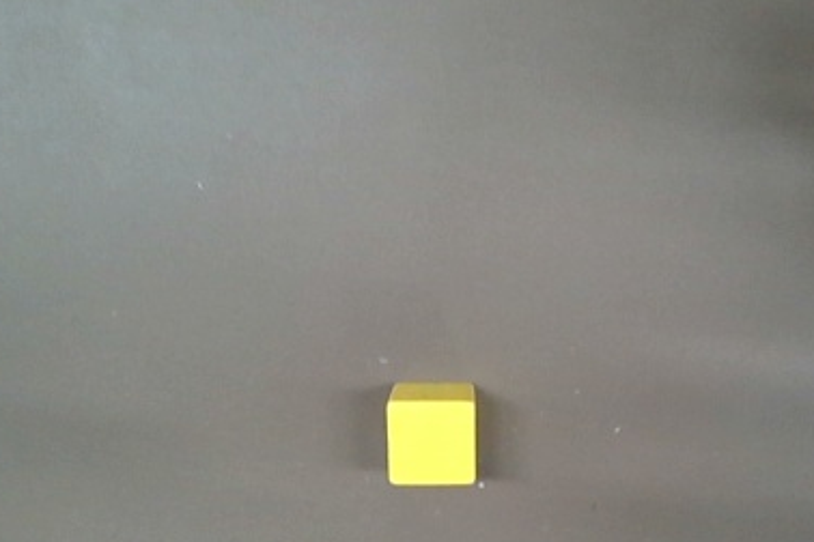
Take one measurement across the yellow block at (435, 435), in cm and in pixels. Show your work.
Physical size: about 5.2 cm
Edges: (386, 435), (479, 435)
Apparent size = 479 - 386 = 93 px
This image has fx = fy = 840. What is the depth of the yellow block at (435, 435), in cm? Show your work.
Depth = focal length * physical size / apparent size = 840 * 5.2 / 93 = 47.0 cm
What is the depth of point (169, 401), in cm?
51.8
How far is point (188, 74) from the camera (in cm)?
47.9
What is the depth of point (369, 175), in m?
0.491
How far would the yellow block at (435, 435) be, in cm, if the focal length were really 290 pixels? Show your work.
Depth = focal length * physical size / apparent size = 290 * 5.2 / 93 = 16.2 cm
